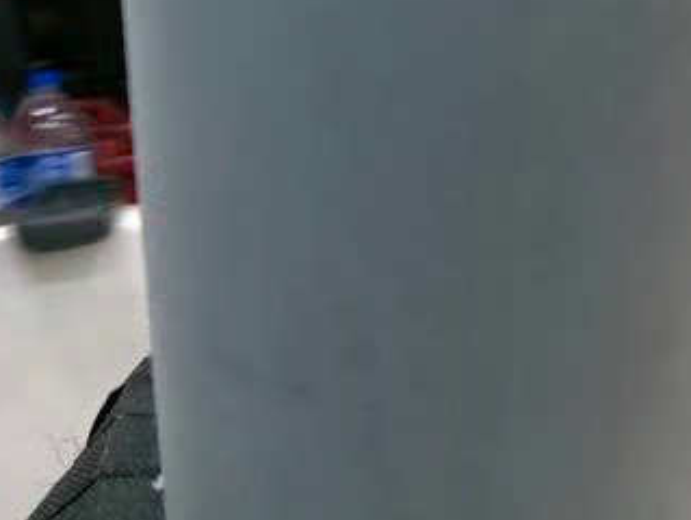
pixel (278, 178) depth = 5.2 cm
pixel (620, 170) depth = 5.1 cm
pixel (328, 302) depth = 5.4 cm
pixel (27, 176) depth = 74.4 cm
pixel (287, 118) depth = 5.1 cm
